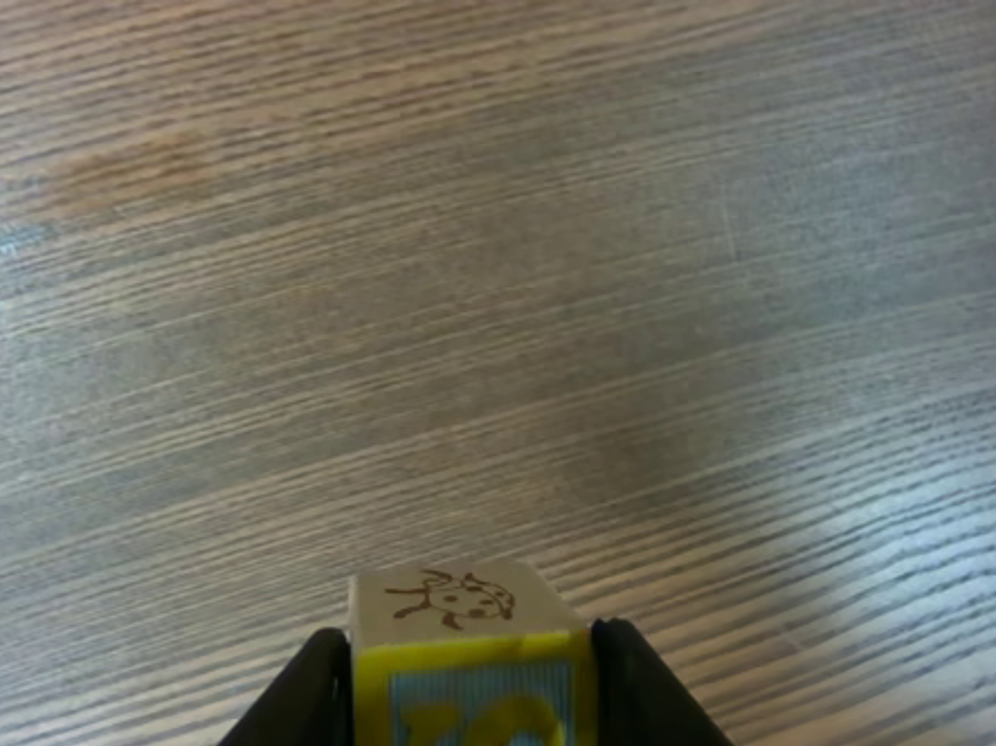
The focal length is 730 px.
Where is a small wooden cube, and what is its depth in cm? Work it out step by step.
Location: (475, 670)
Opposite edges: (354, 684), (594, 684)
Apparent span = 594 − 354 = 240 px
Actual span ≈ 2.7 cm
Distance from the camera = focal length × actual span / apparent span = 730 × 2.7 / 240 = 8.2 cm
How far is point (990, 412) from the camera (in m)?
0.236
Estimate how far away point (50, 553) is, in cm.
19.9
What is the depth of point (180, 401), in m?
0.195
